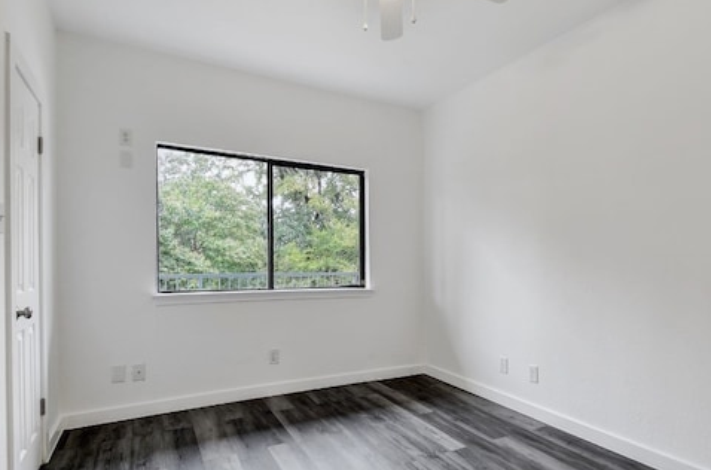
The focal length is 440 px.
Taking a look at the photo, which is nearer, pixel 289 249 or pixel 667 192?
pixel 667 192

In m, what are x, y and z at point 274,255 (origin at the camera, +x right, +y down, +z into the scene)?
(-0.67, 0.17, 3.78)

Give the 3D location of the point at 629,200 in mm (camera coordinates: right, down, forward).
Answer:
(1596, -202, 2437)

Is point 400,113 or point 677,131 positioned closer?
point 677,131

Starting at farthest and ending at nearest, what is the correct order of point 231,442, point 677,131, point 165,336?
1. point 165,336
2. point 231,442
3. point 677,131

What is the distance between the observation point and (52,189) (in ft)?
9.72

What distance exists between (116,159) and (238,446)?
2087mm

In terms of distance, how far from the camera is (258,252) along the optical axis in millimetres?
3723

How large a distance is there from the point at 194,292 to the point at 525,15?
3.00 metres

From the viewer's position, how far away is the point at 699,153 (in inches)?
82.9

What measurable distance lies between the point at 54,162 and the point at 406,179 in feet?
9.05

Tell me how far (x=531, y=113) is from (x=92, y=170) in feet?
10.1

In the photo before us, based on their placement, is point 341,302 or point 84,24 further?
point 341,302

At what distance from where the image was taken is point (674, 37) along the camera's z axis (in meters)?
2.23

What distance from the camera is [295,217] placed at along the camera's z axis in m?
3.90

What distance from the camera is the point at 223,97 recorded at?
355 centimetres

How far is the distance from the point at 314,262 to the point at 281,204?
583mm

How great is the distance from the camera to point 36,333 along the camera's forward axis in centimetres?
246

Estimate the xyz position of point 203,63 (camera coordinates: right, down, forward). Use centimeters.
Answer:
(-115, -131, 349)

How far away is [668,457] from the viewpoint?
2185mm

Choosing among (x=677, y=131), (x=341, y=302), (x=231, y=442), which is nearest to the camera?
(x=677, y=131)

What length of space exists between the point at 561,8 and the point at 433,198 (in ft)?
6.48

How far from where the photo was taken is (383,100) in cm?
414
